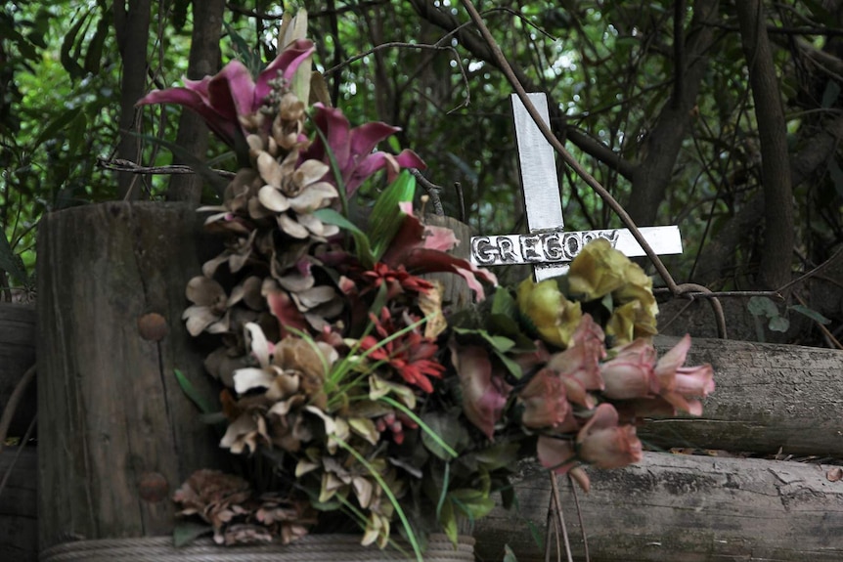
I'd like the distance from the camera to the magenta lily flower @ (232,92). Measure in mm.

Roughly 1238 mm

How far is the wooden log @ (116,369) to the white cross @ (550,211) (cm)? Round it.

Roughly 65 cm

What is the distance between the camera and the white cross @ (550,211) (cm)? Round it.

Roughly 174 cm

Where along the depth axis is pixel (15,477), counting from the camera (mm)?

Roughly 1452 mm

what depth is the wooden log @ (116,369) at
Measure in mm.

Roughly 1256 mm

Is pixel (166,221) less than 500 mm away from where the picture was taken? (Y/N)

N

